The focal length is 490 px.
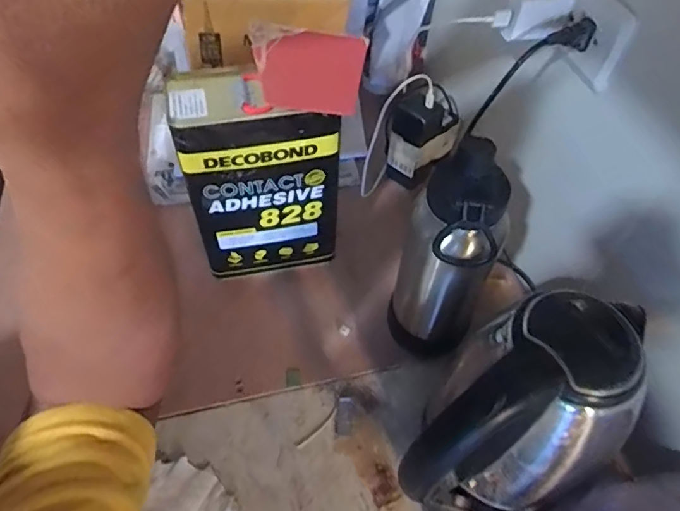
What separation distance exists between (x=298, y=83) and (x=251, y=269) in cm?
25.9

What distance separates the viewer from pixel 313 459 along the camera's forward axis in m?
0.494

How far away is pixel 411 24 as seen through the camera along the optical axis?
0.773 m

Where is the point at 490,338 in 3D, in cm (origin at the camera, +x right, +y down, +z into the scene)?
(11.8, 6.5, 38.5)

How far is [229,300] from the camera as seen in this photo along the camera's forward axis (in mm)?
604

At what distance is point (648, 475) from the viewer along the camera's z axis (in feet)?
1.263

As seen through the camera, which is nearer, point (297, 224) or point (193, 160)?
point (193, 160)

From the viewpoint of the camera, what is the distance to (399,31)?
0.794m

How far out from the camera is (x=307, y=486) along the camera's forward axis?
0.478m

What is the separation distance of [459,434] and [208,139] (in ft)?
1.077

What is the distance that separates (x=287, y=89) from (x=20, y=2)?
373 millimetres

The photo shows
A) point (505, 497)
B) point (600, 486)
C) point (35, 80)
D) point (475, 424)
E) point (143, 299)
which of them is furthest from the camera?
point (505, 497)

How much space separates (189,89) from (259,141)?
0.286 ft

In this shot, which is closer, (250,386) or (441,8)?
(250,386)

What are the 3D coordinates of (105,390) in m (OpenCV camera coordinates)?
(-0.128, 0.074, 0.268)

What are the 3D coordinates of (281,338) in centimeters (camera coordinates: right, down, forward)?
(-6.9, 9.7, 57.6)

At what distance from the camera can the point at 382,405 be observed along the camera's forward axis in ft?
1.721

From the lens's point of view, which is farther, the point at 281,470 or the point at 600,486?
the point at 281,470

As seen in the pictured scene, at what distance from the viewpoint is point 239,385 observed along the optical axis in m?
0.542

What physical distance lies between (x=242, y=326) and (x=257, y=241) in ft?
0.338

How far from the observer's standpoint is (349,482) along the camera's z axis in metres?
0.479

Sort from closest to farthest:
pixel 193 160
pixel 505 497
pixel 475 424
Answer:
pixel 475 424 < pixel 505 497 < pixel 193 160

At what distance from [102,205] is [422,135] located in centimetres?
58.8
